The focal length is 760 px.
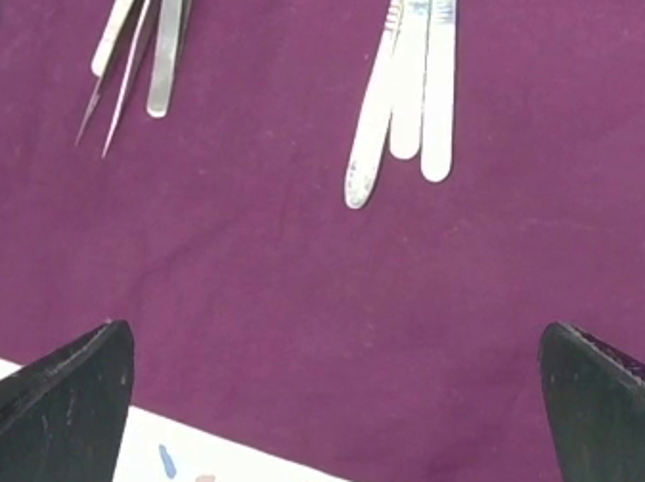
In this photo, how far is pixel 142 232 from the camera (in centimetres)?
33.3

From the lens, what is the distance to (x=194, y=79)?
32.6cm

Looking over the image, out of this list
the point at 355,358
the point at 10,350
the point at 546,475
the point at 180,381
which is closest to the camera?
the point at 546,475

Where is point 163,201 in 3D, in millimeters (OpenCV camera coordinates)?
(-69, -17, 330)

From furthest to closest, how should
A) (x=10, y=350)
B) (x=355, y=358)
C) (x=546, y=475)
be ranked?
1. (x=10, y=350)
2. (x=355, y=358)
3. (x=546, y=475)

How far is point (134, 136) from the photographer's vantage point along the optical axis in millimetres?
335

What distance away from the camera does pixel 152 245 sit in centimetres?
33.1

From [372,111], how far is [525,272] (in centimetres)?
8.7

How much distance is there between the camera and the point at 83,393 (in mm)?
121

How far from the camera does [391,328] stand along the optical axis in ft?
0.970

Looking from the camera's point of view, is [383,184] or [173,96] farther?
[173,96]

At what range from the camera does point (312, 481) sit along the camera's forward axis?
1.005 feet

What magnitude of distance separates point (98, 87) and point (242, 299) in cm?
11.7

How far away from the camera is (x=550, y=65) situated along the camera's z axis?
0.278 m

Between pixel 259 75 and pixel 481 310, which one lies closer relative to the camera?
pixel 481 310

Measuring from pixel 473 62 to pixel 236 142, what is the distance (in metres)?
0.103

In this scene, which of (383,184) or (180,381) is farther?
(180,381)

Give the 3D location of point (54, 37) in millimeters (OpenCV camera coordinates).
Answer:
(-123, -94, 350)

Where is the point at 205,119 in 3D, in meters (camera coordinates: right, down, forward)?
(-0.050, -0.052, 0.324)

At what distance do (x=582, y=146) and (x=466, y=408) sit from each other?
0.107 metres

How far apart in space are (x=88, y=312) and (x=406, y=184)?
0.156 meters

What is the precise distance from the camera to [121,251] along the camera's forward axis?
0.336m

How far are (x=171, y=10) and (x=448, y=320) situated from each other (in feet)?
0.577
